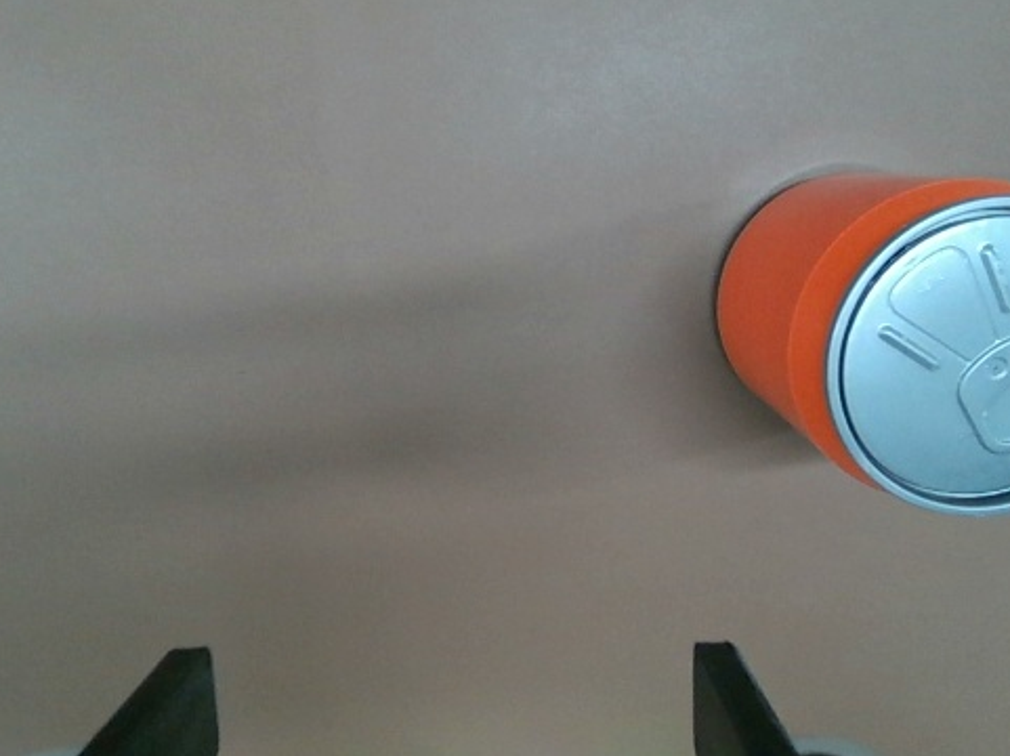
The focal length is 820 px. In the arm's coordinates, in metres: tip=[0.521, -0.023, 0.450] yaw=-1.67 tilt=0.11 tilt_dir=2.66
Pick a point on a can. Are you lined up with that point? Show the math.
Can: pixel (935, 358)
Going straight down, the gripper lands at: (514, 306)
Offset right in the image ≈ 0.216 m
Offset up in the image ≈ 0.004 m
Image right, in the arm's axes = (cos(yaw), sin(yaw)) = (cos(-1.67), sin(-1.67)) = (-0.099, -0.995)
Image up, in the arm's axes = (-sin(yaw), cos(yaw)) = (0.995, -0.099)
Move = offset right * image right + offset up * image up = 0.216 * (-0.099, -0.995) + 0.004 * (0.995, -0.099) = (-0.017, -0.215) m
Target = tip + move = (0.521, -0.023) + (-0.017, -0.215) = (0.504, -0.238) m
Length of the move = sqrt((-0.017)^2 + (-0.215)^2) = 0.216 m
Lined up (within 0.02 m)? 0.216 >= 0.02, so no
